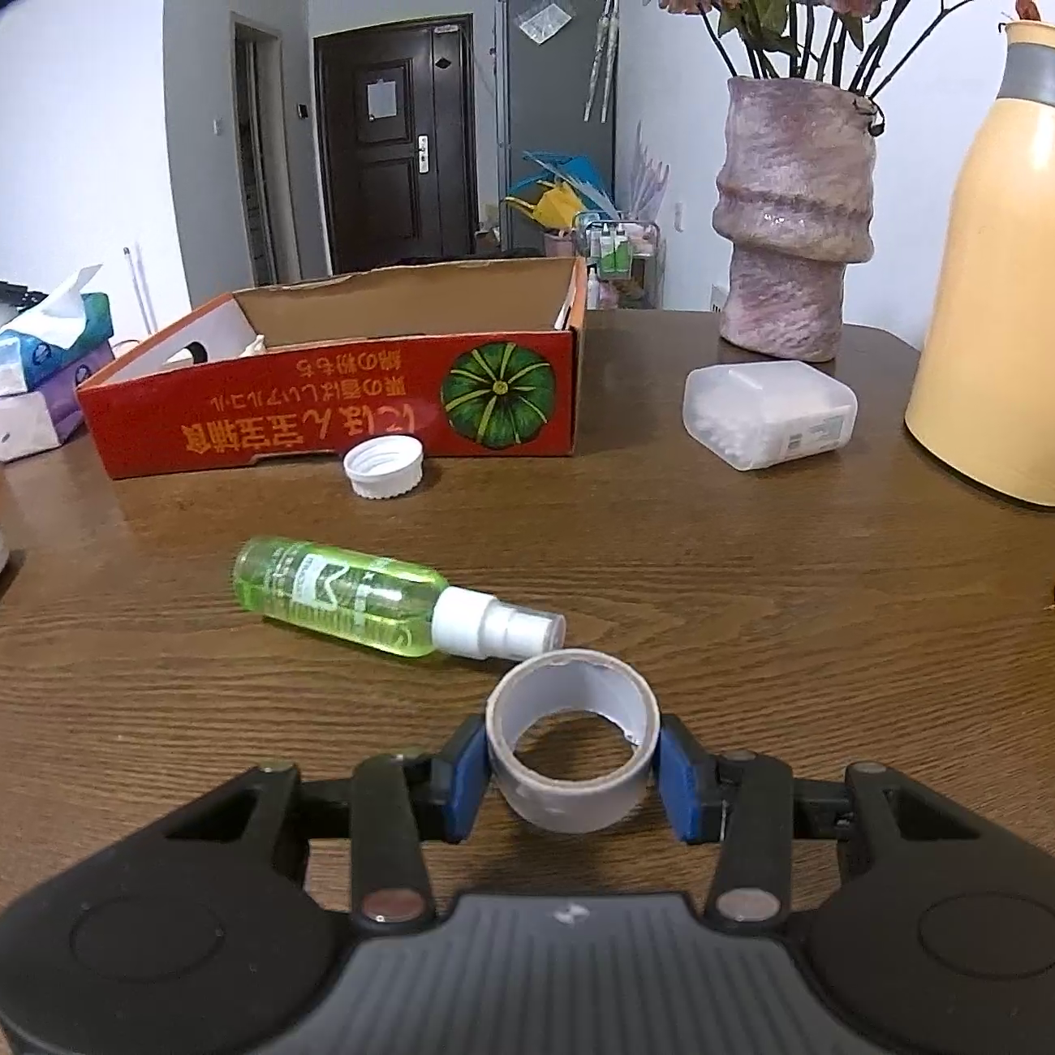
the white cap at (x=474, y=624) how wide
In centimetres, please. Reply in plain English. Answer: The estimated width of the white cap at (x=474, y=624) is 1.8 centimetres.
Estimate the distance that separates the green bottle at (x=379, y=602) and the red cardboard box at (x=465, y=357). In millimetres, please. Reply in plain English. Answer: The real-world distance between the green bottle at (x=379, y=602) and the red cardboard box at (x=465, y=357) is approximately 152 millimetres.
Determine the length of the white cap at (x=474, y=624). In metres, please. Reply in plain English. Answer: In the real world, the longest dimension of the white cap at (x=474, y=624) is about 0.044 metres.
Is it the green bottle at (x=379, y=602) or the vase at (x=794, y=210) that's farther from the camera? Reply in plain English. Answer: Ranking the green bottle at (x=379, y=602) and the vase at (x=794, y=210) by depth, the farther comes out as the vase.
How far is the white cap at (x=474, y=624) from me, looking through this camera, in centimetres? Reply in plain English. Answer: The camera sees the white cap at (x=474, y=624) at a depth of 19.2 centimetres.
